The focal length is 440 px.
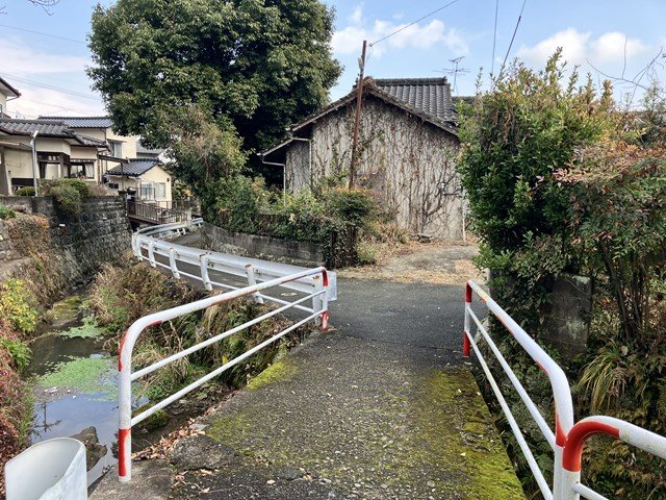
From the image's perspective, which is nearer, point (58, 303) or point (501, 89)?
point (501, 89)

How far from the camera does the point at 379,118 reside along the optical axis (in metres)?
15.6

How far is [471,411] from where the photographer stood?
12.5 ft

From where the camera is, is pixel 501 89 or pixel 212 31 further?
pixel 212 31

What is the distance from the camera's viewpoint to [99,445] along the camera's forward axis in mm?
5496

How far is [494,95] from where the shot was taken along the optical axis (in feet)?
15.2

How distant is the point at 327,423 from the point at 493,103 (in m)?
3.62

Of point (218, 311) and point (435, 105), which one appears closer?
point (218, 311)

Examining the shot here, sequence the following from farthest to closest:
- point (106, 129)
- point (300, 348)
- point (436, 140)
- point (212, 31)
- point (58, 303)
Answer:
point (106, 129), point (212, 31), point (436, 140), point (58, 303), point (300, 348)

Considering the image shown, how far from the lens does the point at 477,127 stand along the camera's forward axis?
4.86 m

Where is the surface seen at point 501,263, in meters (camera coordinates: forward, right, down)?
(4.57, 1.76, 0.14)

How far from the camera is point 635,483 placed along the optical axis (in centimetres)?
342

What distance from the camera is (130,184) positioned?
1352 inches

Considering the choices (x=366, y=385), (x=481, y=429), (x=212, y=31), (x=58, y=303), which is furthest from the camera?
(x=212, y=31)

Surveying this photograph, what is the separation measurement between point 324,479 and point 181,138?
14.8 meters

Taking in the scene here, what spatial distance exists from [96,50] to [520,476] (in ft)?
78.7

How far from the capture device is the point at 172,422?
5.65 meters

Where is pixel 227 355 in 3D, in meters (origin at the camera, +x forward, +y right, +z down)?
(6.66, -1.61, 1.61)

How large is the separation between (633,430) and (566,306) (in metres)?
3.30

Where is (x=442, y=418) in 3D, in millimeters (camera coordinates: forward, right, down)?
(3689, 927, 1420)

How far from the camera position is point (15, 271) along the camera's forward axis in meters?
11.2

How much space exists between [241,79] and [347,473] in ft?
61.2

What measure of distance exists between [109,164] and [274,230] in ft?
92.7
